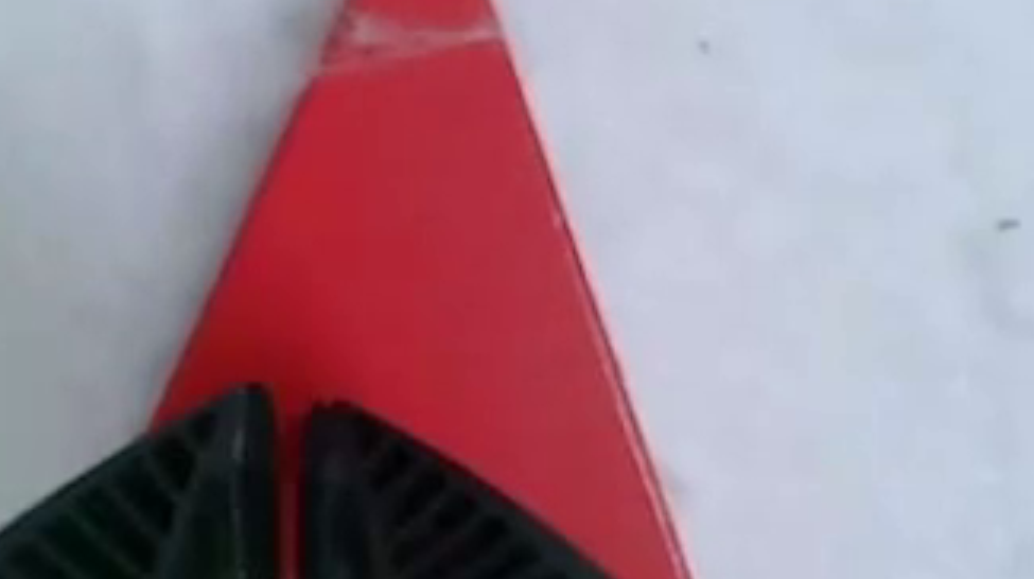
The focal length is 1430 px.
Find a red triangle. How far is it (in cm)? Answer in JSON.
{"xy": [412, 202], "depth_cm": 12.8}
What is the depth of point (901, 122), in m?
0.129
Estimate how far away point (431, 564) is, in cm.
10.5
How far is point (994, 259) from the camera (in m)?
0.132
